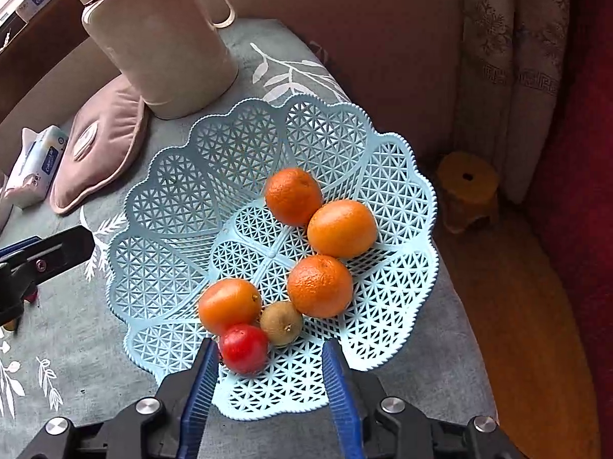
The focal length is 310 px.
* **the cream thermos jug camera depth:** 24cm.
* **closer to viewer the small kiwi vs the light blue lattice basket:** The small kiwi.
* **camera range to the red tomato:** 17cm.
